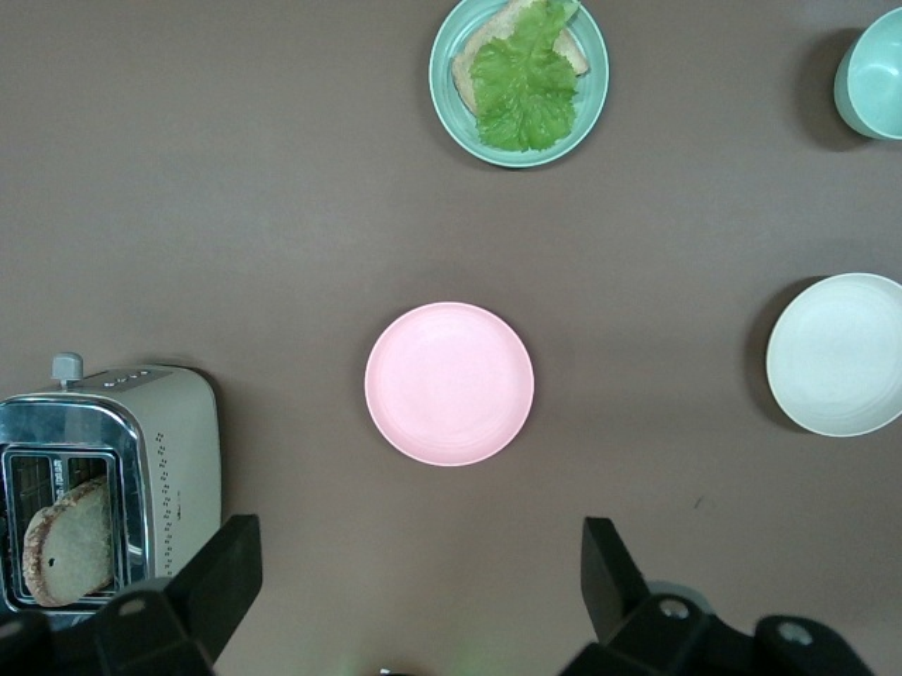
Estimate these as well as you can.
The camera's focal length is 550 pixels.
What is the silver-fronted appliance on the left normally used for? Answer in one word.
Toasting
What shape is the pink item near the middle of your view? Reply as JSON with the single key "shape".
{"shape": "round"}
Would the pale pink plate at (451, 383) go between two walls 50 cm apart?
Yes
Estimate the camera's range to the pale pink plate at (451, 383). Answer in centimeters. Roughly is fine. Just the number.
66
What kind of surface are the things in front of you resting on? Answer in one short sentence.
They are on a plain, flat, greyish-brown surface.
